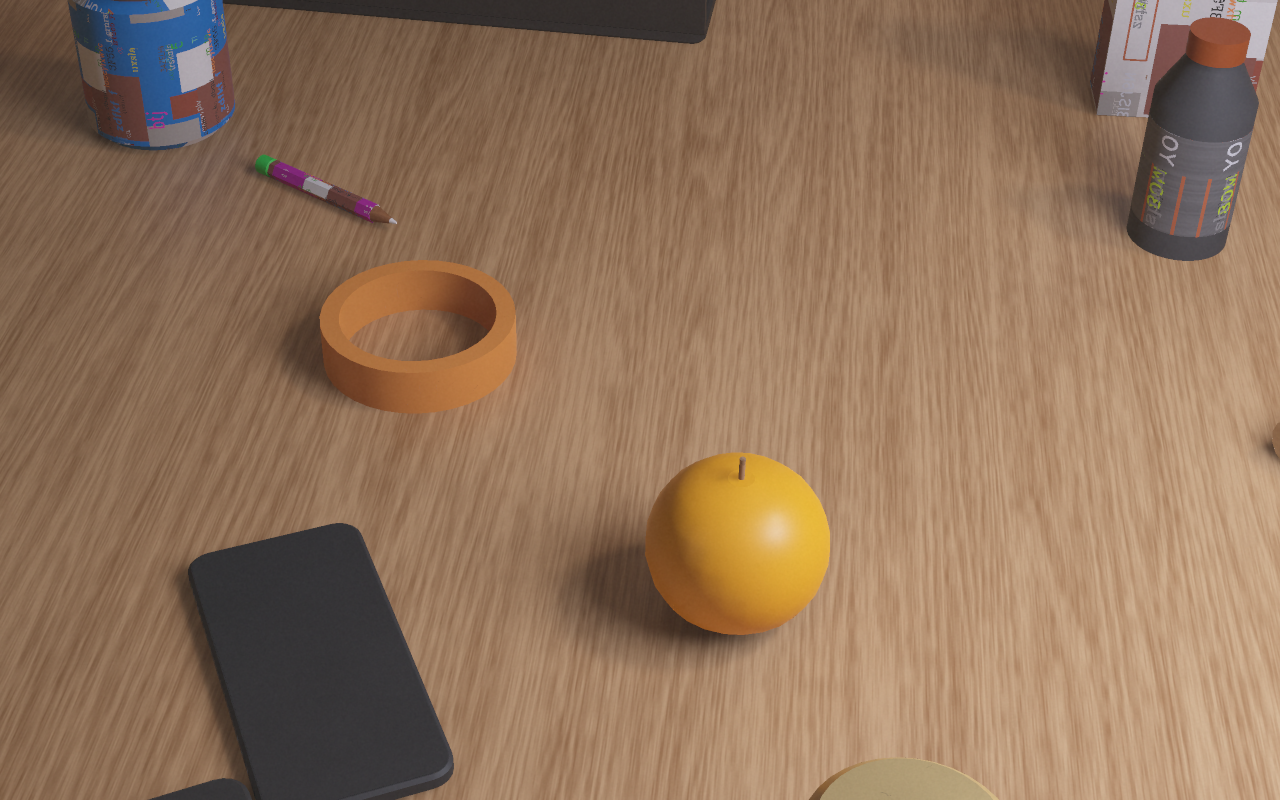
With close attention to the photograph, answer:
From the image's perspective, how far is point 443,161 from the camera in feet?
3.637

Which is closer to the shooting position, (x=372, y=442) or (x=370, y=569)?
(x=370, y=569)

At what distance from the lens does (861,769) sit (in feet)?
1.954

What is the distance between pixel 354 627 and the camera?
80.1 centimetres

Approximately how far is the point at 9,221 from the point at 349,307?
22.0 centimetres

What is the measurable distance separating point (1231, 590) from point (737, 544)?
0.747 feet

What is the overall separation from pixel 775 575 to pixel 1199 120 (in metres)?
0.380

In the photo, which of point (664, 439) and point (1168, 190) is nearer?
point (664, 439)

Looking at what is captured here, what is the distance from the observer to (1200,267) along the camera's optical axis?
103.6 centimetres

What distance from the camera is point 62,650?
800mm

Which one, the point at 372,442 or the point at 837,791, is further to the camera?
the point at 372,442

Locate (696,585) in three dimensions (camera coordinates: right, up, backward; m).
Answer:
(0.022, -0.073, -0.775)

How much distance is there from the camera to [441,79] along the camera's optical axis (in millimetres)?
1184

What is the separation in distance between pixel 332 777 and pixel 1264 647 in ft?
1.259

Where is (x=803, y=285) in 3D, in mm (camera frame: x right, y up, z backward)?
(85, 59, -1016)

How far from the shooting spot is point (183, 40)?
107.4cm

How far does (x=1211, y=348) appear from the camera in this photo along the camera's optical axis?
97.8 centimetres
